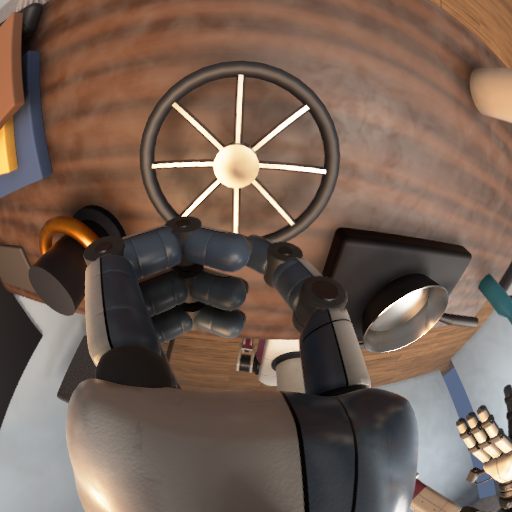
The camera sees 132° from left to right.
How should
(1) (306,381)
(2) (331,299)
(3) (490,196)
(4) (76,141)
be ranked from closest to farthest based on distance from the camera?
(1) (306,381), (2) (331,299), (4) (76,141), (3) (490,196)

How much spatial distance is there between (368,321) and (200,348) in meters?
1.762

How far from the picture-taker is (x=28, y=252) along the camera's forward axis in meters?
0.302

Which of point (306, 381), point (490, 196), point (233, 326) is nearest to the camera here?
point (306, 381)

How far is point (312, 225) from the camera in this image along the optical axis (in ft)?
0.934

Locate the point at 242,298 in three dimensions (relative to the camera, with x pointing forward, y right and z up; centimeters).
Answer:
(9.7, -0.6, -1.9)

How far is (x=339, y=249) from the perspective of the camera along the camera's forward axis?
26.6cm

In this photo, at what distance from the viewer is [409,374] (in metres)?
2.518

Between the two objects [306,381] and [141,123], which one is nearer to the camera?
[306,381]

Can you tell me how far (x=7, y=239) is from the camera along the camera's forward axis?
28.0 centimetres

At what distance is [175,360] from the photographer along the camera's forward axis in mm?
1926

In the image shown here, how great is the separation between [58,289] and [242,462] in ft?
0.890

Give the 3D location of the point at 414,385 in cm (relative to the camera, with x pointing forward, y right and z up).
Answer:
(252.8, 258.7, -211.3)

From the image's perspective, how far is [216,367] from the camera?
1977mm

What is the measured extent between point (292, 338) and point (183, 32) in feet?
1.724

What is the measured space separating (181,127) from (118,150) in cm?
8.9

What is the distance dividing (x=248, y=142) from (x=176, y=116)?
88 mm

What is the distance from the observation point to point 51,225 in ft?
0.612

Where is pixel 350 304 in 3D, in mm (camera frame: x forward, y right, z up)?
(317, 146, -75)

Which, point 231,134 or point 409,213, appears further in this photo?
point 409,213

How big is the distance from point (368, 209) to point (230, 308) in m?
0.253

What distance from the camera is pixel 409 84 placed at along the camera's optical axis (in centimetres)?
16.7

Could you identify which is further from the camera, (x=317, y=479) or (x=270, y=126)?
(x=270, y=126)
